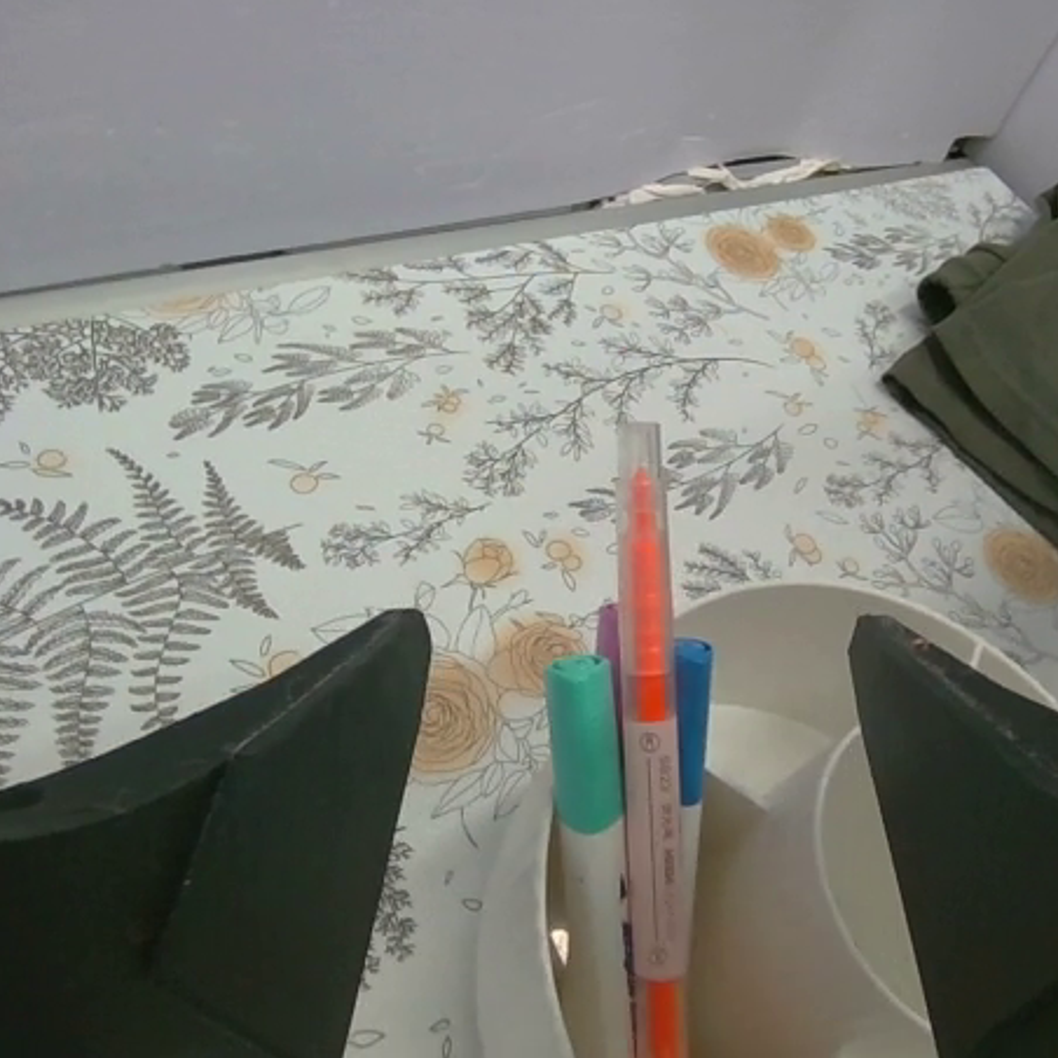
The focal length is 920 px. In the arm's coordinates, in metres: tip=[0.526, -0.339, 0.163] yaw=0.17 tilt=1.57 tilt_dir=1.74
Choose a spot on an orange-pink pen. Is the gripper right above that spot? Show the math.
Orange-pink pen: pixel (647, 619)
Where the gripper would land: (599, 694)
Offset right in the image ≈ 0.006 m
Offset up in the image ≈ 0.011 m
Image right, in the arm's axes = (cos(yaw), sin(yaw)) = (cos(0.17), sin(0.17)) = (0.986, 0.169)
Image up, in the arm's axes = (-sin(yaw), cos(yaw)) = (-0.169, 0.986)
Move = offset right × image right + offset up × image up = 0.006 × (0.986, 0.169) + 0.011 × (-0.169, 0.986) = (0.004, 0.012) m
Target = tip + move = (0.526, -0.339) + (0.004, 0.012) = (0.530, -0.327) m
Length of the move = √(0.004² + 0.012²) = 0.013 m
Lined up (within 0.02 m)? 0.013 < 0.02, so yes
